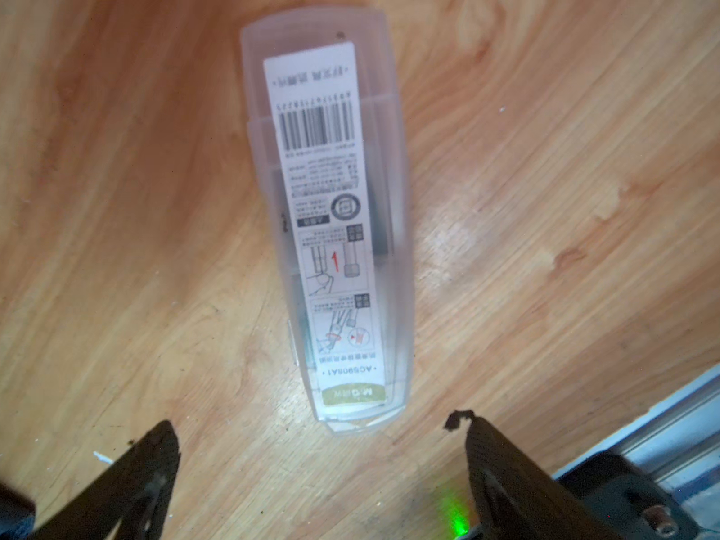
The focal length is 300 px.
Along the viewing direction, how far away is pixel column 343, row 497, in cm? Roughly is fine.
17
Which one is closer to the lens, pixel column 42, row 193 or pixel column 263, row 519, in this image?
pixel column 42, row 193
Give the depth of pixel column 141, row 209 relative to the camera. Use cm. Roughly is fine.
10
